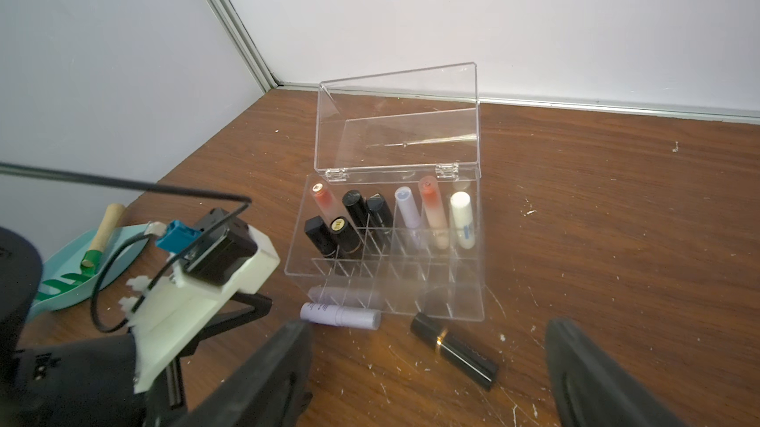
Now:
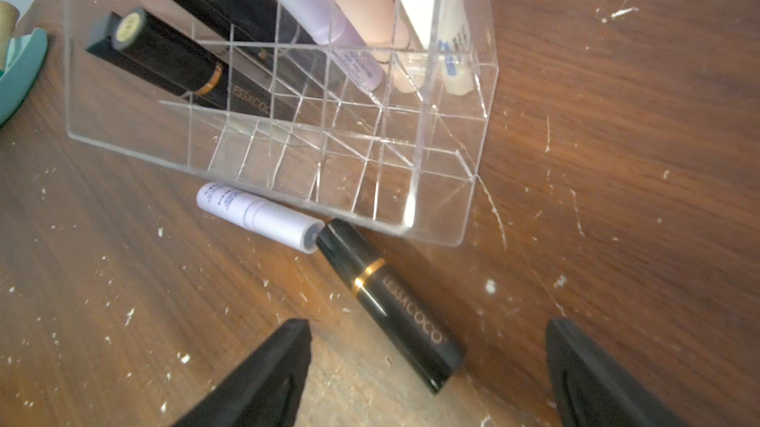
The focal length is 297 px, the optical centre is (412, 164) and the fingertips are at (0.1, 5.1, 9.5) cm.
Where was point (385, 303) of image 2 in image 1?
[455, 348]
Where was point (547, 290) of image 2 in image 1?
[528, 334]
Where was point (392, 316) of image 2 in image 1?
[460, 354]
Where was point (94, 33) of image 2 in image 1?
[311, 226]
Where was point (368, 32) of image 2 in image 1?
[433, 223]
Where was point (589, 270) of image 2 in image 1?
[544, 320]
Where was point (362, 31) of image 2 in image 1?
[431, 223]
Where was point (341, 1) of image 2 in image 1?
[428, 213]
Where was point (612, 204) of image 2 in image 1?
[545, 290]
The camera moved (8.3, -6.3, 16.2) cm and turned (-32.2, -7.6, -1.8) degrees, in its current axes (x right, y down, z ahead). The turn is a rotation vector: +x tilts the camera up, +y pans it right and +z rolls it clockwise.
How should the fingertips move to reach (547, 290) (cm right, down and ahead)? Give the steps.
Match in image 1: (528, 334)
Lens distortion: small, but non-square pixels can throw off triangulation
Estimated depth ≈ 12.5 cm
Right of the camera ≈ 5.6 cm
Down from the camera ≈ 5.0 cm
Offset = (right, down, depth) - fingertips = (5.6, 5.0, 12.5) - (0.1, 5.1, 9.5) = (5.5, -0.1, 3.0) cm
Between the fingers? no
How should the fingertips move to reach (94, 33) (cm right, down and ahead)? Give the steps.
Match in image 1: (311, 226)
Lens distortion: small
Without the rotation = (311, 226) rotated by (32.2, 7.6, 1.8) degrees = (351, 51)
Disparity in x = 351 - 94 = 257 px
Pixels from centre = 351 - 412 = -61 px
Depth = (focal length · move right - pixels from centre · move ahead) / disparity = (297 · 8.3 - (-61) · 16.2) / 257 = (2465.1 - (-988.2)) / 257 = 3453.3 / 257 = 13.4 cm
Right of the camera ≈ -14.5 cm
Down from the camera ≈ -5.6 cm
Offset = (right, down, depth) - fingertips = (-14.5, -5.6, 13.4) - (0.1, 5.1, 9.5) = (-14.6, -10.7, 3.9) cm
Between the fingers? no
